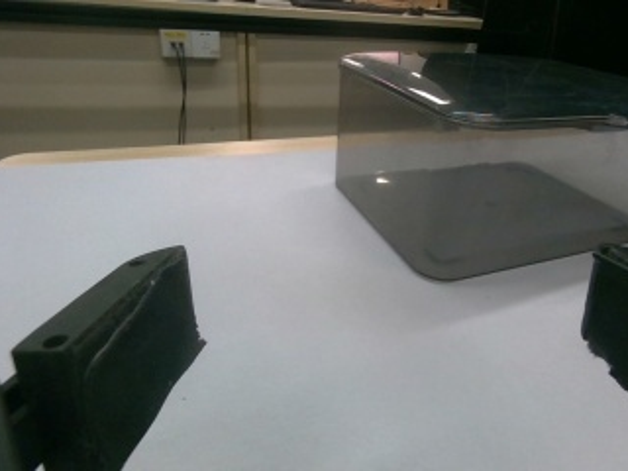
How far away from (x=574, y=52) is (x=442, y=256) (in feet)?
4.678

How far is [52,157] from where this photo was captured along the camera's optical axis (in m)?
0.441

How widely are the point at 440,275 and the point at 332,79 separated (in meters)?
1.447

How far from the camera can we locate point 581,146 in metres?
0.229

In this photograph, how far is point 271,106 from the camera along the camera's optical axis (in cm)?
154.8

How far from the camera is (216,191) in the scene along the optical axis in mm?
345

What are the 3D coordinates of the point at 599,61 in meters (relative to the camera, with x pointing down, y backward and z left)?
(-0.538, -1.245, -0.883)

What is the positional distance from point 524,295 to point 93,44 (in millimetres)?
1378

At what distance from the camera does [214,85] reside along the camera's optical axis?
4.660 ft

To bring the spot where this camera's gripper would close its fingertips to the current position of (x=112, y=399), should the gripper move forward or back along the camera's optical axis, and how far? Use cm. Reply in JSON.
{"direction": "back", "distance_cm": 4.5}

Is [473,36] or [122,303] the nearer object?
[122,303]

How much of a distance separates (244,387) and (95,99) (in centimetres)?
137.7

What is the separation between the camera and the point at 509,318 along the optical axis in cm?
22.8

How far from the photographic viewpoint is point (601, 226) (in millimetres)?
276

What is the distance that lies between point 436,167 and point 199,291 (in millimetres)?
146

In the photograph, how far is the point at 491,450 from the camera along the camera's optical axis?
16.3 centimetres

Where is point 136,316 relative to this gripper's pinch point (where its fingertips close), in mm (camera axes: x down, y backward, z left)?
(6, 39, 48)

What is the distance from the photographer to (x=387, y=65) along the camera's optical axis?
0.942 feet

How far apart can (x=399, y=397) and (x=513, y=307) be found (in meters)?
0.099

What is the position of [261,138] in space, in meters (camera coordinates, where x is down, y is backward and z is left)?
(-0.359, -1.594, 0.188)

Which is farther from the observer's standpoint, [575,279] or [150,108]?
[150,108]

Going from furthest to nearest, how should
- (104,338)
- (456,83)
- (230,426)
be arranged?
(456,83)
(230,426)
(104,338)

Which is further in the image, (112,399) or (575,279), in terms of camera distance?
(575,279)

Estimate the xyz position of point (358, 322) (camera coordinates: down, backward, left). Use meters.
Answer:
(0.046, -0.222, -0.023)

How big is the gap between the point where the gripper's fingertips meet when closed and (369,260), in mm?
160

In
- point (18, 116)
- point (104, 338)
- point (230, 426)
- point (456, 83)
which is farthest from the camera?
point (18, 116)

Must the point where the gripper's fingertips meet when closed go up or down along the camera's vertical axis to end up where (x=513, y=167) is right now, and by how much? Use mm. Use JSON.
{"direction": "up", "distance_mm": 44}
